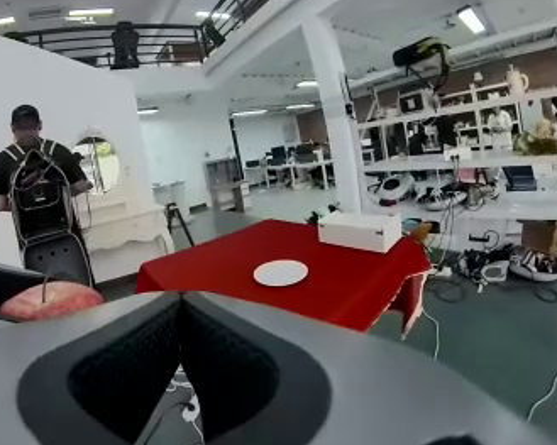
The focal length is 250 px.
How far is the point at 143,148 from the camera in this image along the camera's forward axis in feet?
7.242

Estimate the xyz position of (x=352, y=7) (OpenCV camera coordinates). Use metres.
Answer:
(1.124, -2.538, 2.612)

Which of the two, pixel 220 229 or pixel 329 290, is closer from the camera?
pixel 329 290

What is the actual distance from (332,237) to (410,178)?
2222 mm

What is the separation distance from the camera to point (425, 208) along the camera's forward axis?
7.522 ft

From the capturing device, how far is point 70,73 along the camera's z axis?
1552mm

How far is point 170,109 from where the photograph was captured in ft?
15.159

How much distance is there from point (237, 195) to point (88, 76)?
4.146 m

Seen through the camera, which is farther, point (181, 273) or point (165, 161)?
point (165, 161)

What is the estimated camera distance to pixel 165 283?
774mm

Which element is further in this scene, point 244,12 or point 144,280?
point 244,12

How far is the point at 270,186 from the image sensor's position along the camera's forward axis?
7.097m

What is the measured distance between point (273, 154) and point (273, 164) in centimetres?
29.4

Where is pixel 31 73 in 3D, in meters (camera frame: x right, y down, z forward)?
(-2.134, -1.301, 1.302)

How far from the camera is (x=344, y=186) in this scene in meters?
2.798

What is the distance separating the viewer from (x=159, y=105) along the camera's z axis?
14.690 ft

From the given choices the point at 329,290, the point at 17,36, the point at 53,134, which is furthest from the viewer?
the point at 17,36

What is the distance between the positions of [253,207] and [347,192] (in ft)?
10.361

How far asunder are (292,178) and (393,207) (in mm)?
4422

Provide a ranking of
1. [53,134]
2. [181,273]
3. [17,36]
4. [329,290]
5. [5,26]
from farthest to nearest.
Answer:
[5,26]
[17,36]
[53,134]
[181,273]
[329,290]

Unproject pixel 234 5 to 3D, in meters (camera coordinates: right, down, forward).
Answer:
(-0.503, -3.708, 3.452)

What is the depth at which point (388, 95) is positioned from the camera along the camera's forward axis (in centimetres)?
623.3

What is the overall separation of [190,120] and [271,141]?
8.902 feet
